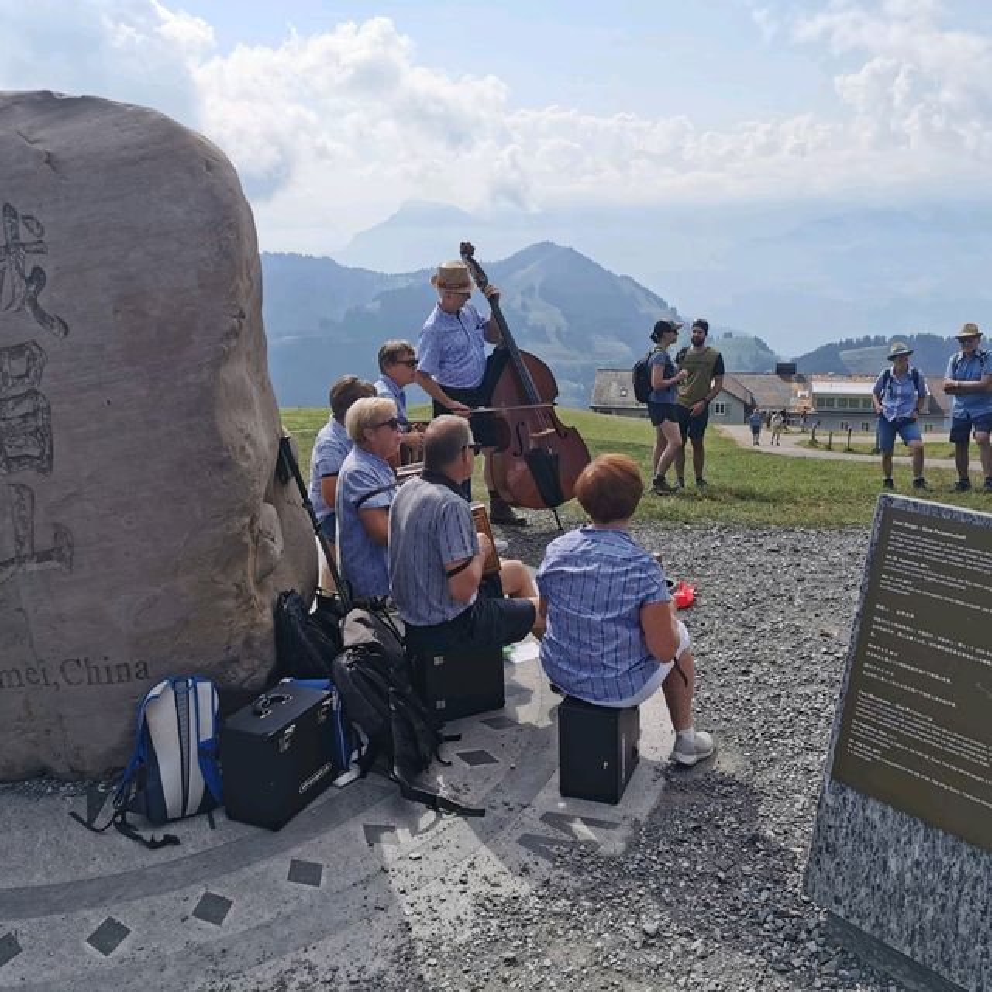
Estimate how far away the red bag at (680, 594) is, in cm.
779.3
